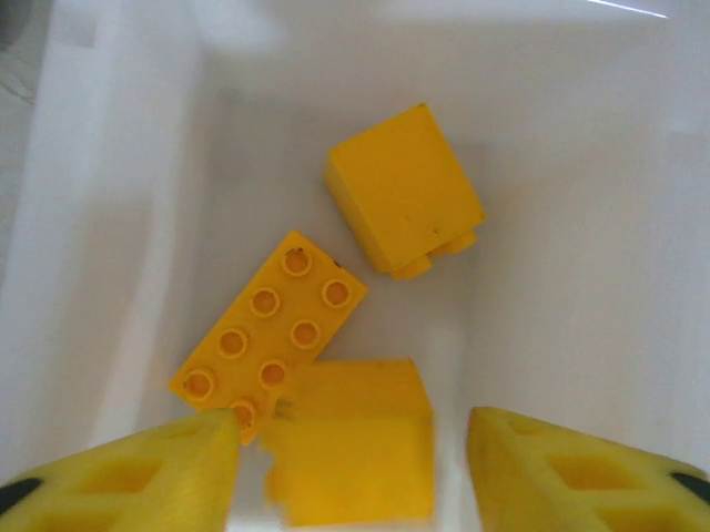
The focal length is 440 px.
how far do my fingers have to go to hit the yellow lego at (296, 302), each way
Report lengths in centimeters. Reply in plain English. About 1.7 centimeters to the left, 0.1 centimeters up and 5.3 centimeters forward.
